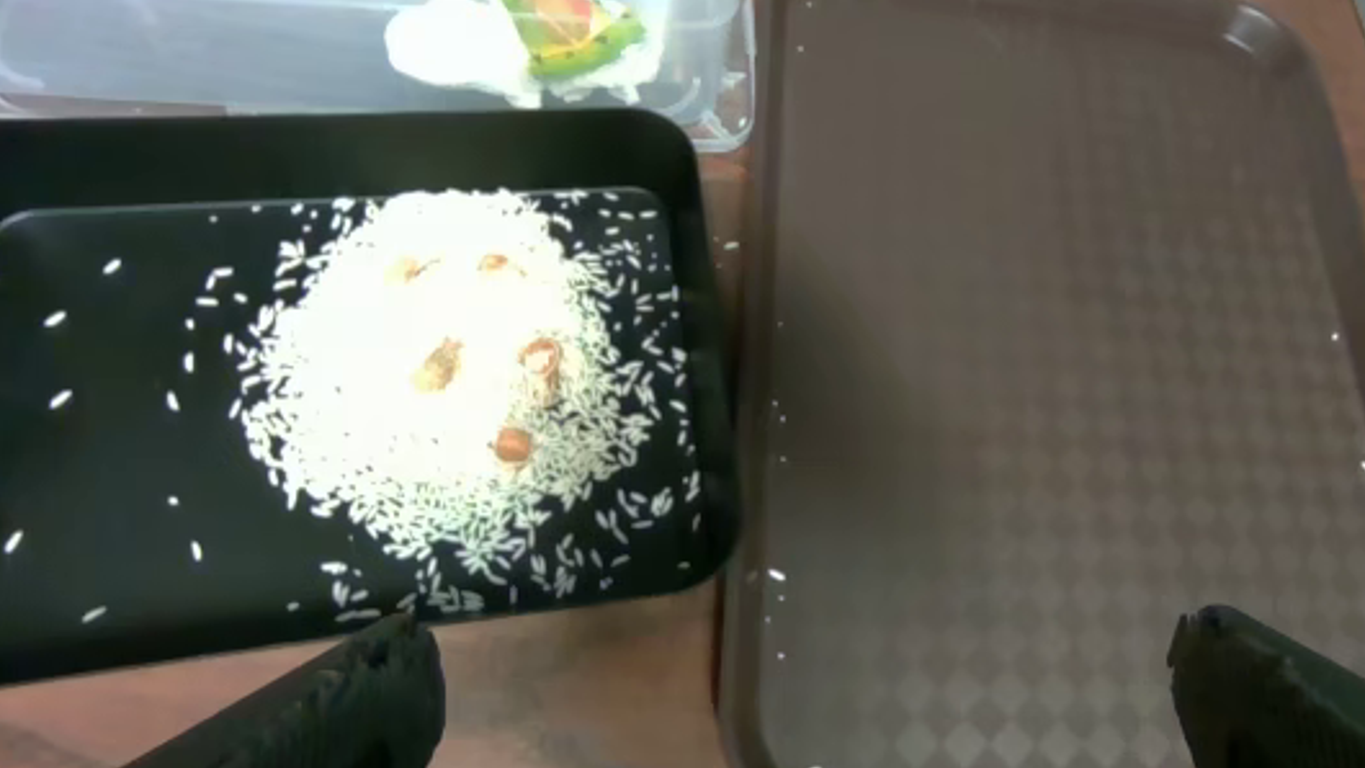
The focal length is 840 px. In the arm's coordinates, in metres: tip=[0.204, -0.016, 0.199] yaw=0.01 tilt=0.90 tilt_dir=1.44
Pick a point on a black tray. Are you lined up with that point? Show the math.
Black tray: pixel (191, 168)
Going straight down, the gripper lands at: (682, 710)
Gap right in the image ≈ -0.196 m
Gap up in the image ≈ 0.181 m
Image right, in the arm's axes = (cos(yaw), sin(yaw)) = (cos(0.01), sin(0.01)) = (1.000, 0.010)
Image up, in the arm's axes = (-sin(yaw), cos(yaw)) = (-0.010, 1.000)
Move = gap right · image right + gap up · image up = -0.196 · (1.000, 0.010) + 0.181 · (-0.010, 1.000) = (-0.198, 0.179) m
New position = tip + move = (0.204, -0.016) + (-0.198, 0.179) = (0.006, 0.163) m
Length of the move = √((-0.198)² + 0.179²) = 0.267 m
Lined up (within 0.02 m)? 0.267 ≥ 0.02, so no
